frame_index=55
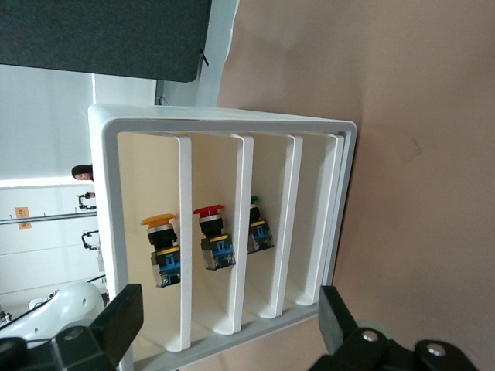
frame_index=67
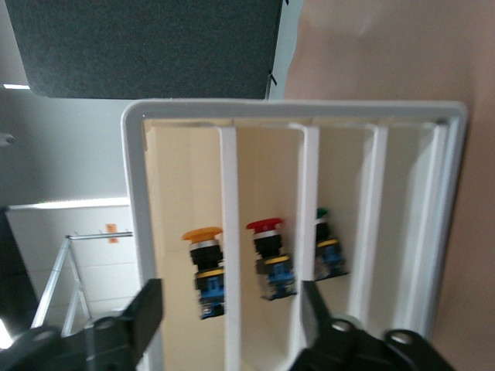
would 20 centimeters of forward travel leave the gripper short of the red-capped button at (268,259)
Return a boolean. False
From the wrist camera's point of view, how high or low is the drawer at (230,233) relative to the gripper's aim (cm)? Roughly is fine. up: 2
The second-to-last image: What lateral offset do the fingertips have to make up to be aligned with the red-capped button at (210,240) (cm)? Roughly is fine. left: 4
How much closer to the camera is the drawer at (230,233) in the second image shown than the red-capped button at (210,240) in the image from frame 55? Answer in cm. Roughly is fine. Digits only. 13
